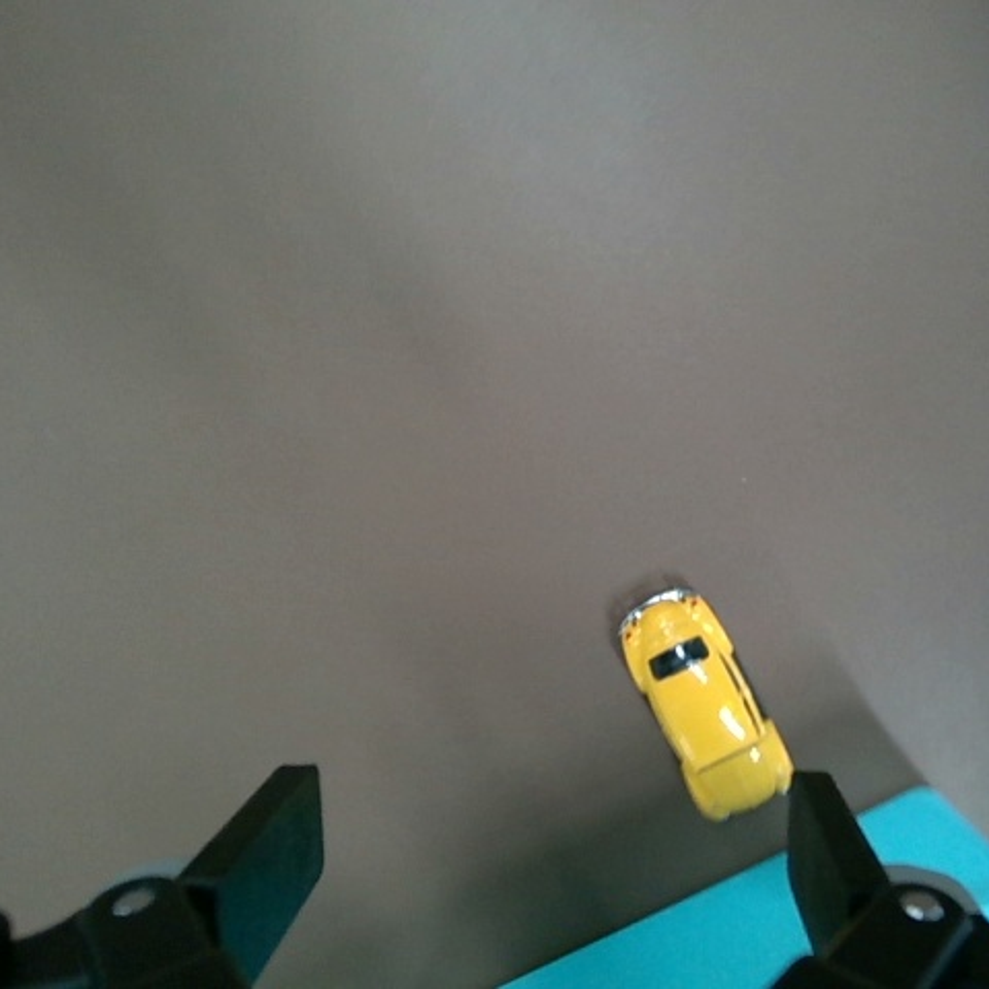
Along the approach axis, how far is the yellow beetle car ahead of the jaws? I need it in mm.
166

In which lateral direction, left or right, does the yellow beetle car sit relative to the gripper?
right

